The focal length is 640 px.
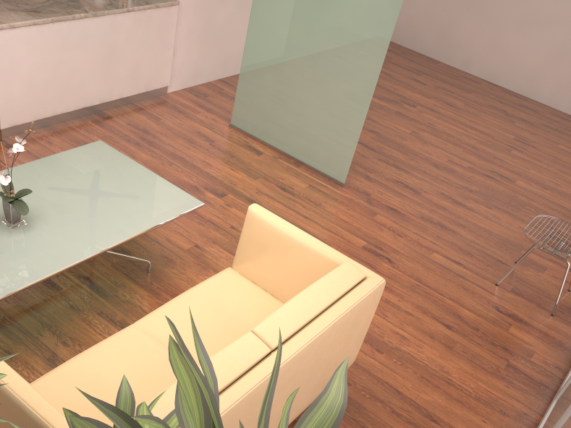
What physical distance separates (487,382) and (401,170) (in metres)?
2.71

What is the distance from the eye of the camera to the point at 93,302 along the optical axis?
12.3 ft

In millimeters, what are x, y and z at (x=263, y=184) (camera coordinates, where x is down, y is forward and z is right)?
(-241, 5430, -184)

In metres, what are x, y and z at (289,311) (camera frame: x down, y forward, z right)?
(0.43, 2.78, 0.02)

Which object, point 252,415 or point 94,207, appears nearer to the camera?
point 252,415

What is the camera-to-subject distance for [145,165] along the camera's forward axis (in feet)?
17.3

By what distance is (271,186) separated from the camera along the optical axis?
5.44 meters

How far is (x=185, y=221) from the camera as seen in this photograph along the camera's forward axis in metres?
4.70

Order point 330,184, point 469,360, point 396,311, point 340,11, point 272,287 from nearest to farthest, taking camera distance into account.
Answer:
1. point 272,287
2. point 469,360
3. point 396,311
4. point 340,11
5. point 330,184

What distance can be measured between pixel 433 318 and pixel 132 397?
325 centimetres

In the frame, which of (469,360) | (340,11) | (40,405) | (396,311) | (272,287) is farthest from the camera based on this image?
(340,11)

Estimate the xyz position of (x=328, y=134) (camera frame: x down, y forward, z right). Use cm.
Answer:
(-67, 564, 37)

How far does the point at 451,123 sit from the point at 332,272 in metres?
4.97

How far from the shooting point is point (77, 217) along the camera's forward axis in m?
3.48

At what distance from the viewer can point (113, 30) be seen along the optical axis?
5596mm

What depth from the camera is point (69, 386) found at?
2653 millimetres

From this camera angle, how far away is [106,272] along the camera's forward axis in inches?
158

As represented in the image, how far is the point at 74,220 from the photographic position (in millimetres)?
3456

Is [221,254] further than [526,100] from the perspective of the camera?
No

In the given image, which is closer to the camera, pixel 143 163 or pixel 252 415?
pixel 252 415

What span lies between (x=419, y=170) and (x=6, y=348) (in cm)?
427

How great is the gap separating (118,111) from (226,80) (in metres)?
1.59

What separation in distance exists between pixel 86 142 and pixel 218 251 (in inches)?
67.9
